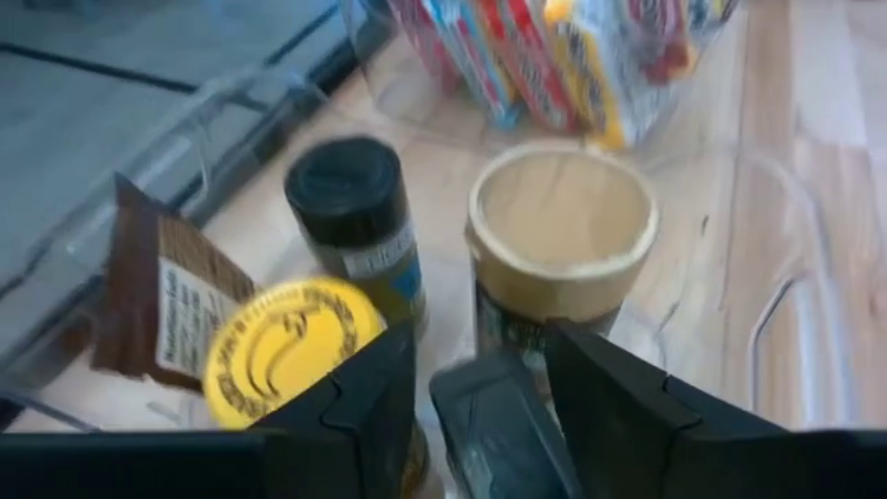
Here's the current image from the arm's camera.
Query: Shove the tan-lidded jar at (563, 228) toward the yellow-lidded jar at (290, 345): does it go right or left in this picture?
A: left
B: right
Result: A
Query: Suppose I flip the picture like a mirror. Where does the black-capped bottle at (358, 208) land relative to the brown packet at (153, 300): left or right?
A: left
B: right
Result: A
Query: Which way should a virtual pan shift the view, left or right, so that the yellow-lidded jar at (290, 345) drifts toward the edge?
A: left
B: right
Result: B
Query: Suppose the gripper picks items starting from the bottom of the frame and working up. Which of the black-capped bottle at (358, 208) or the yellow-lidded jar at (290, 345) does it pick first?
A: the black-capped bottle
B: the yellow-lidded jar
Result: B
Query: If a robot mixed up left and right and fetched what it thought was the right one of the black-capped bottle at (358, 208) and the brown packet at (153, 300) in this image, which would it bring, the brown packet at (153, 300) or the black-capped bottle at (358, 208)?
A: the brown packet
B: the black-capped bottle
Result: A
